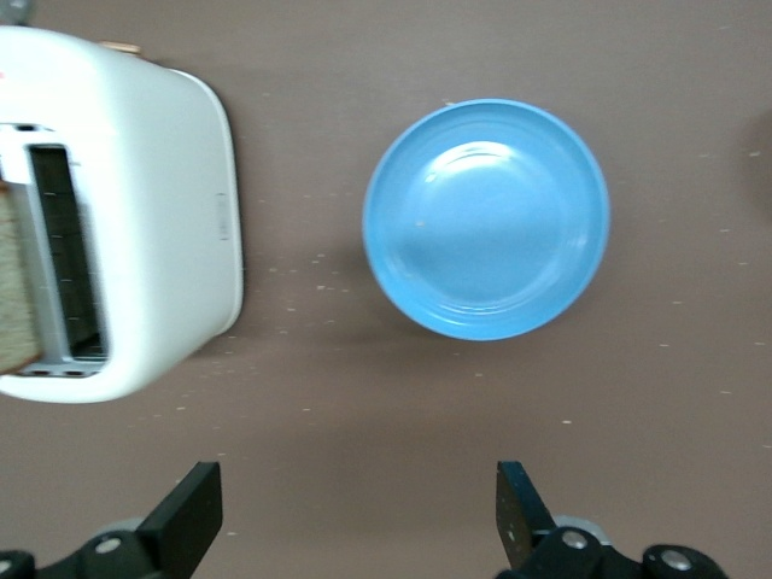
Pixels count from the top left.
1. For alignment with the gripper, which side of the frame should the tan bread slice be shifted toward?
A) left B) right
B) right
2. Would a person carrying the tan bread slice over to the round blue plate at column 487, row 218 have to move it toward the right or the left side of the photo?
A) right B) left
A) right
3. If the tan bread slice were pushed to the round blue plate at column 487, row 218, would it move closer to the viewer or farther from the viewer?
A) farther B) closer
A) farther
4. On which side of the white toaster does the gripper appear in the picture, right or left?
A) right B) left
A) right
